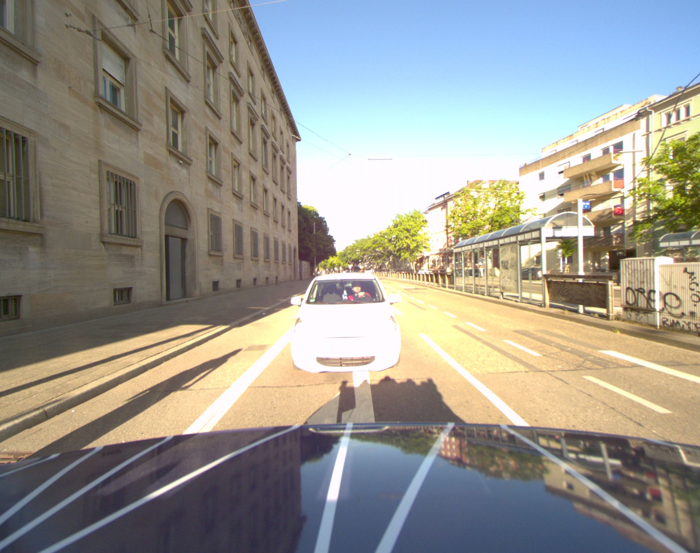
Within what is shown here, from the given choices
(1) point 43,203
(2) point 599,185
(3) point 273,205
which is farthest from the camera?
(2) point 599,185

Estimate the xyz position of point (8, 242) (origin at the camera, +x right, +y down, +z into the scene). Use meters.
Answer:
(-7.45, -0.73, 6.53)

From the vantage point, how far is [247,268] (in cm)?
2125

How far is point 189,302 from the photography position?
43.7 ft

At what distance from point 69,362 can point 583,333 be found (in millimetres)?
10553

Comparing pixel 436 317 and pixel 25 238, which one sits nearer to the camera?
pixel 25 238

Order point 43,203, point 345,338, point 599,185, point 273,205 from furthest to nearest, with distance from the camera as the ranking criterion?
1. point 599,185
2. point 273,205
3. point 43,203
4. point 345,338

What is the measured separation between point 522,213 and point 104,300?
45.1m

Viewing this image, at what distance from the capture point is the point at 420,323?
8.90m

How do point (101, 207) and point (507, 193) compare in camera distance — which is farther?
point (507, 193)

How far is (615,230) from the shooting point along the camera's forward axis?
31.0 meters

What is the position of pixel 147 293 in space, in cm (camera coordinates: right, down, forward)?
(-735, 62, 1086)

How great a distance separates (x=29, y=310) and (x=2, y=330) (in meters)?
0.68

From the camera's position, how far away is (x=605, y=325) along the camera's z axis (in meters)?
7.20

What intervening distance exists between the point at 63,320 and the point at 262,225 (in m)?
18.0

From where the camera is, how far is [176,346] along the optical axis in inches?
262

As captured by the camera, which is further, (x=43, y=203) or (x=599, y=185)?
(x=599, y=185)

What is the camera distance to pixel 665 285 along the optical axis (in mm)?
5839

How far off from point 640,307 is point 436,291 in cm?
1329

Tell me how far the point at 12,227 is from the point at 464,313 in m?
12.2

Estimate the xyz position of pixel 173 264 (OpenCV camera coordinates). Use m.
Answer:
(-7.60, -0.51, 12.90)

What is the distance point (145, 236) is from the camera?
1083 cm

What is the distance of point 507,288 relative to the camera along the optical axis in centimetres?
1170
